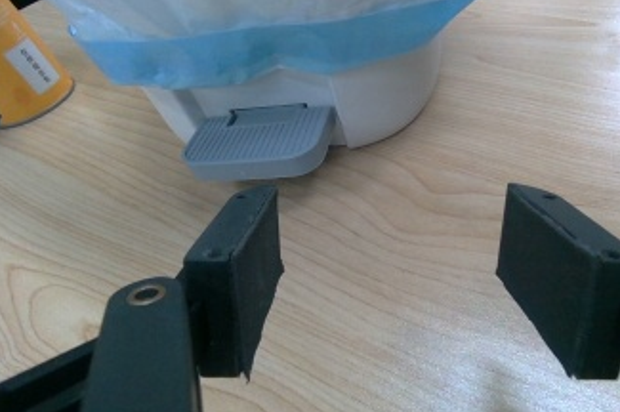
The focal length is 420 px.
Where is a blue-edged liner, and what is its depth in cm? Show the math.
Position in the image: (216, 60)
Edge pixels: (102, 68), (469, 5)
Size in the image = sqrt((469 - 102)^2 + (68 - 5)^2) = 372 px
True size ≈ 15.5 cm
Depth = focal length * true size / size in the image = 420 * 15.5 / 372 = 17.5 cm
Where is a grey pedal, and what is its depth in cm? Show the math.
Position in the image: (260, 144)
Edge pixels: (185, 148), (331, 138)
Size in the image = sqrt((331 - 185)^2 + (148 - 138)^2) = 146 px
True size ≈ 6.9 cm
Depth = focal length * true size / size in the image = 420 * 6.9 / 146 = 19.8 cm
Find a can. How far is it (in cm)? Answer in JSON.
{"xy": [10, 79], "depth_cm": 29.1}
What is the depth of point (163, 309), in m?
0.06
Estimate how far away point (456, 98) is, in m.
0.23
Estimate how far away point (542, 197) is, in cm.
9.2
